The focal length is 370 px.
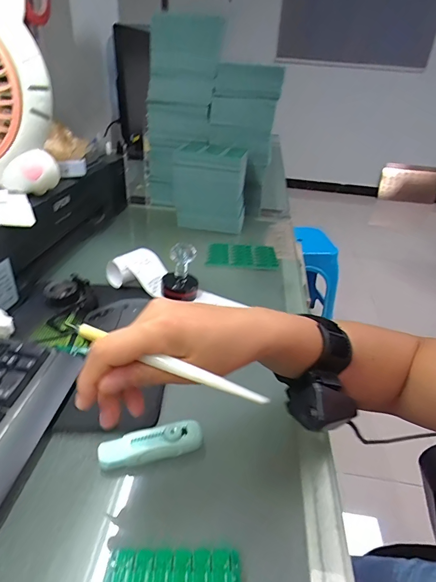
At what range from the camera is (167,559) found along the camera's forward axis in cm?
24.9

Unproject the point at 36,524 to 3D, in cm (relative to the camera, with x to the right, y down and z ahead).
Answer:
(-13.3, 17.0, 26.7)

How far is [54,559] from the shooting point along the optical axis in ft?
0.82

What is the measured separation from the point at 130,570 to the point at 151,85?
0.79m

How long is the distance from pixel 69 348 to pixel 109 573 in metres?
0.23

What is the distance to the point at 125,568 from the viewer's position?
244 mm

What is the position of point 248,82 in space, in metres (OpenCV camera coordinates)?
(0.058, -0.394, 0.692)

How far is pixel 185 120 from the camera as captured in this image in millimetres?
772

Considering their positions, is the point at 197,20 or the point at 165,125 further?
the point at 165,125

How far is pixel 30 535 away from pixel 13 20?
0.52m

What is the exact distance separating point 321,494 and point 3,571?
23.8 cm

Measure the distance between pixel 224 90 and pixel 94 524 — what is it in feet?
2.40

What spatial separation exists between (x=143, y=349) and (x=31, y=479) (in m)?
0.17

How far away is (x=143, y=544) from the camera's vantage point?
0.26 m

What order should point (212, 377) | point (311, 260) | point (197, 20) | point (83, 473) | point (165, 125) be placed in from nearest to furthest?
point (212, 377) → point (83, 473) → point (197, 20) → point (165, 125) → point (311, 260)

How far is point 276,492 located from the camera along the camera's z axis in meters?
0.31

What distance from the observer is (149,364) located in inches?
9.50

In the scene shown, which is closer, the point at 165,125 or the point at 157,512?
the point at 157,512

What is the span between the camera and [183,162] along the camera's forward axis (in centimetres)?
69.5

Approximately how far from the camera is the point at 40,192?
1.663ft

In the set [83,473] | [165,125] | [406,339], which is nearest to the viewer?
[83,473]

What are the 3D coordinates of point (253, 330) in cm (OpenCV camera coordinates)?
(2.6, 2.9, 27.1)

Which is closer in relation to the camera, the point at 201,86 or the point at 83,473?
the point at 83,473
